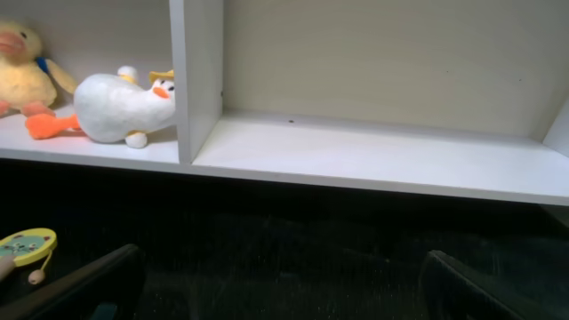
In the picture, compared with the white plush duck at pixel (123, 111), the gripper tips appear lower.
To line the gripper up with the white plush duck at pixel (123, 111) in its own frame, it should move 17.1 cm left and 2.2 cm down.
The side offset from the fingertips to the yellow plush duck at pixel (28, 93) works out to 32.3 cm left.
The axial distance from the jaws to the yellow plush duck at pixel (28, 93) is 28.0 cm.
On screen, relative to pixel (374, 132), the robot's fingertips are lower.
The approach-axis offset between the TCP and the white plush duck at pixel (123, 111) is 21.5 cm.
